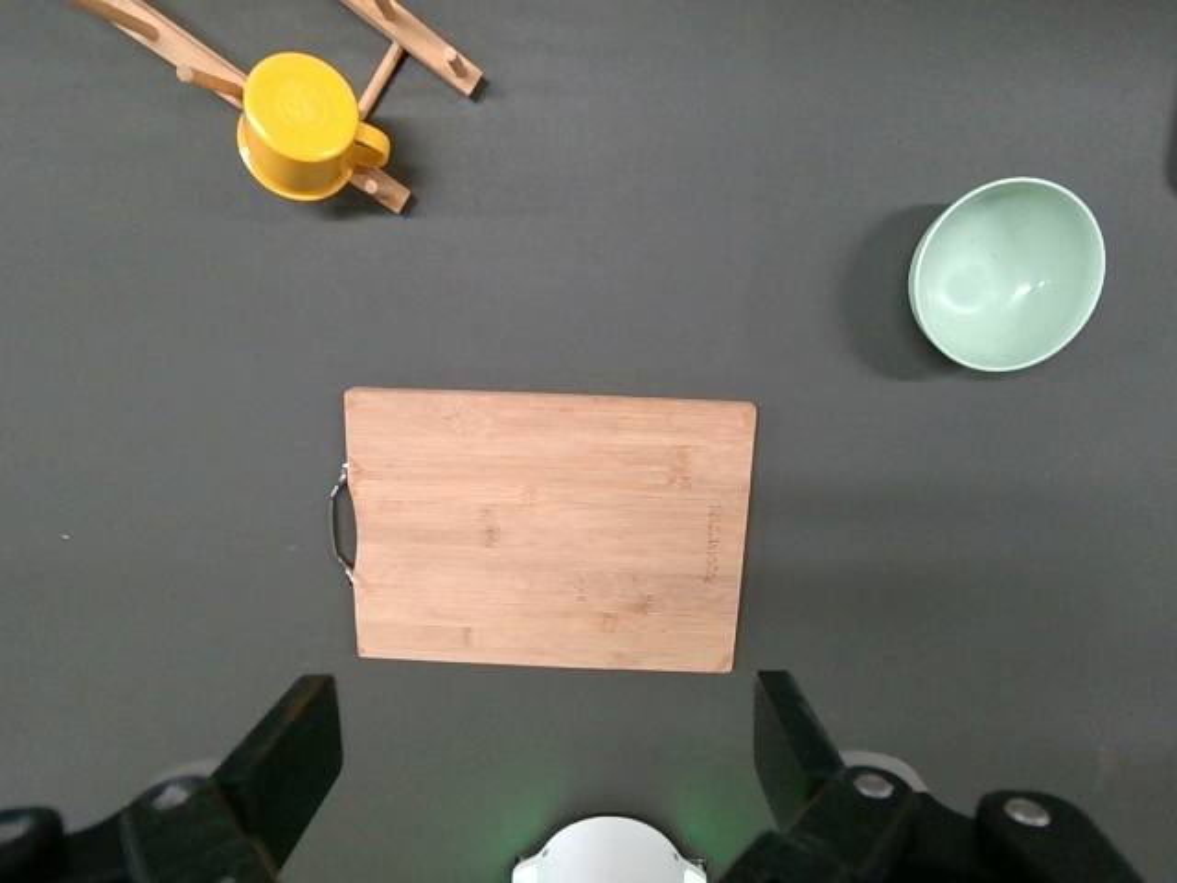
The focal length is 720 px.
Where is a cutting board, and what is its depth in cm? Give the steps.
Position in the image: (537, 528)
Edge pixels: (358, 522), (744, 538)
Size in pixels = √((744 − 358)² + (538 − 522)²) = 386 px
Real size ≈ 32.6 cm
Depth = focal length × real size / size in pixels = 720 × 32.6 / 386 = 60.8 cm
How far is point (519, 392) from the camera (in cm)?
58.1
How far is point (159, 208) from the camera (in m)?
0.555
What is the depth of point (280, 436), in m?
0.596
